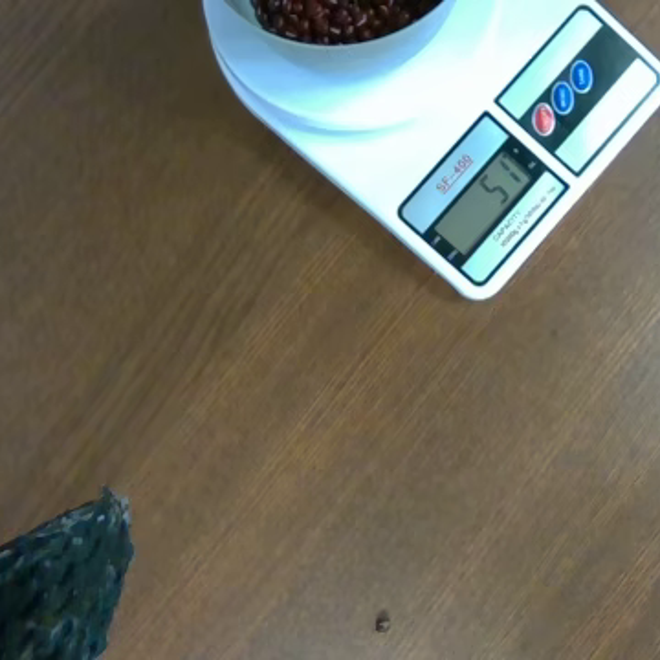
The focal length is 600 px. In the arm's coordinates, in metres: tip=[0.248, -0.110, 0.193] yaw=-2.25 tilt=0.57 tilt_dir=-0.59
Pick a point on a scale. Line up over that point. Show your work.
Scale: pixel (464, 136)
Going straight down, the gripper lands at: (435, 444)
Error right in the image ≈ 0.014 m
Error up in the image ≈ 0.149 m
Image right, in the arm's axes = (cos(yaw), sin(yaw)) = (cos(-2.25), sin(-2.25)) = (-0.628, -0.778)
Image up, in the arm's axes = (-sin(yaw), cos(yaw)) = (0.778, -0.628)
Move = error right × image right + error up × image up = 0.014 × (-0.628, -0.778) + 0.149 × (0.778, -0.628) = (0.107, -0.104) m
New position = tip + move = (0.248, -0.110) + (0.107, -0.104) = (0.355, -0.214) m
Distance to move = √(0.107² + (-0.104)²) = 0.149 m
Lined up before moving (within 0.02 m)? 0.149 ≥ 0.02, so no
